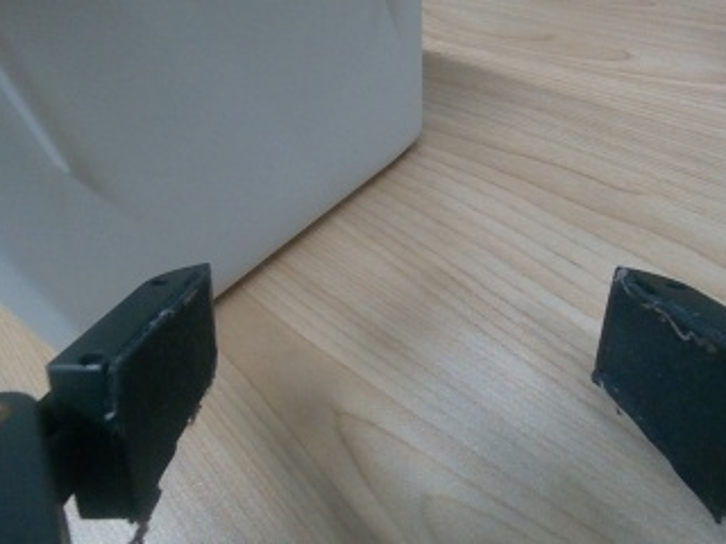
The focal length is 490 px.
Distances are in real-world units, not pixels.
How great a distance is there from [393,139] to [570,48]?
0.126m

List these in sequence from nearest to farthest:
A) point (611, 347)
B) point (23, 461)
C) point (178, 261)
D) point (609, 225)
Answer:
point (23, 461)
point (611, 347)
point (178, 261)
point (609, 225)

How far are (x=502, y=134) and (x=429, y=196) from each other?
4.9cm

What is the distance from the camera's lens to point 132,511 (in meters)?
0.068

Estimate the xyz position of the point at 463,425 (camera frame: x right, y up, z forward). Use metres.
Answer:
(0.026, -0.039, 0.126)

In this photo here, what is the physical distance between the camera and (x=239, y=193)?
0.470ft

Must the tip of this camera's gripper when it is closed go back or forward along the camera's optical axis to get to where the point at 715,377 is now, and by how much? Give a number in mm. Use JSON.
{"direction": "back", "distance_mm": 43}

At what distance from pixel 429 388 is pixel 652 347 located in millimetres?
63

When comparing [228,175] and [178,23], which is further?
[228,175]

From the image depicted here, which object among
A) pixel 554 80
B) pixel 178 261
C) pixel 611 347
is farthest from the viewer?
pixel 554 80

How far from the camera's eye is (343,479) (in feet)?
0.394

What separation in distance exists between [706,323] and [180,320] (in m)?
0.080

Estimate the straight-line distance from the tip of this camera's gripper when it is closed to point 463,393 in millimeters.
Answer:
37

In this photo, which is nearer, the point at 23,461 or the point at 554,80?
the point at 23,461

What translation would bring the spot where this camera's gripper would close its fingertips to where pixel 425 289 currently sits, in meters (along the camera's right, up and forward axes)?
(0.012, 0.001, 0.044)

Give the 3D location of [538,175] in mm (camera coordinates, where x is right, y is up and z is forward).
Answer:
(66, 36, 186)

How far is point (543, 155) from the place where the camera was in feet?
0.638

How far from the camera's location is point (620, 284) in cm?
8.9

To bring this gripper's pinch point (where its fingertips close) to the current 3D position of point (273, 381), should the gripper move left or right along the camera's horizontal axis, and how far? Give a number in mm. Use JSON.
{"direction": "left", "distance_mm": 33}

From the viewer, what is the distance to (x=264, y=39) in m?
0.127

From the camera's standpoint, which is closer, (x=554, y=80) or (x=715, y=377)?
(x=715, y=377)

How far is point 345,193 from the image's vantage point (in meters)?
0.185

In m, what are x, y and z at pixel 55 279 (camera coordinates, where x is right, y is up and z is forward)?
(-0.073, -0.002, 0.116)

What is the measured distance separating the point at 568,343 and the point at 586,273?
0.091 ft

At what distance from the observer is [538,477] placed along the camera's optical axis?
11.5 cm

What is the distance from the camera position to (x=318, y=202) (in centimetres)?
17.4

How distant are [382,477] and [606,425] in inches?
2.23
